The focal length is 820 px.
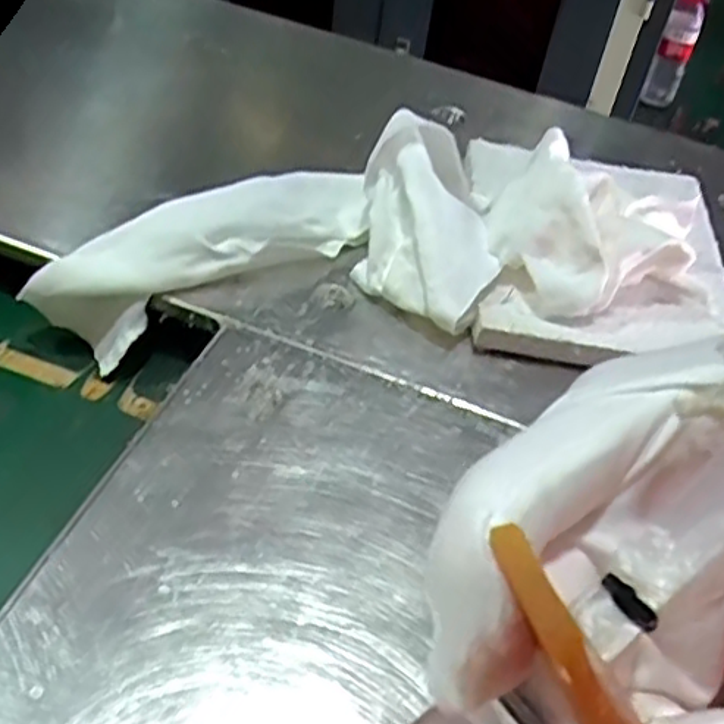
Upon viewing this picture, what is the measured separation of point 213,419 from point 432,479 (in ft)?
0.300

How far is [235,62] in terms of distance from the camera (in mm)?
609

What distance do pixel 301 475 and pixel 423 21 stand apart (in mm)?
1413

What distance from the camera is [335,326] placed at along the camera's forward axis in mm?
381

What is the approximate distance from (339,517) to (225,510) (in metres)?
0.043

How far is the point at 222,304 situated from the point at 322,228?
67mm

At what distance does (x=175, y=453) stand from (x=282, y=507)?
0.048 meters

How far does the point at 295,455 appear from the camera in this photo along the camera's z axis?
0.327m

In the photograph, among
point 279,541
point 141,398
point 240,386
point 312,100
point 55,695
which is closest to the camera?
point 55,695

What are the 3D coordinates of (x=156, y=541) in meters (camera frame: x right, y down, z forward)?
(-0.073, 0.064, 0.295)

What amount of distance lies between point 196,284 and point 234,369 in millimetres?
52

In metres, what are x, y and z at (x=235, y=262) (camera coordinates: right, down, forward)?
(-0.059, -0.046, 0.385)

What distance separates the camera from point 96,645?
0.268 metres

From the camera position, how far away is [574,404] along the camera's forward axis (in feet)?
0.556

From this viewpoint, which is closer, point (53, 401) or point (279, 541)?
point (279, 541)

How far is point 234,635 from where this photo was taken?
27.3cm

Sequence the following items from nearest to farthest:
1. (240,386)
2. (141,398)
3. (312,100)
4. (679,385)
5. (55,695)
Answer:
(679,385) < (55,695) < (240,386) < (141,398) < (312,100)

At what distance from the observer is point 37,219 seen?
69.1cm

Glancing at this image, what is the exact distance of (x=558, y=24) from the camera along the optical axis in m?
1.595

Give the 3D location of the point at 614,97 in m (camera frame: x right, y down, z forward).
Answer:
(0.484, -0.506, 1.571)

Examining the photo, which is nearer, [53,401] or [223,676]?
[223,676]

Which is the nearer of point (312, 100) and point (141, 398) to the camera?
point (141, 398)

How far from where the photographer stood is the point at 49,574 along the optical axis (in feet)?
0.936
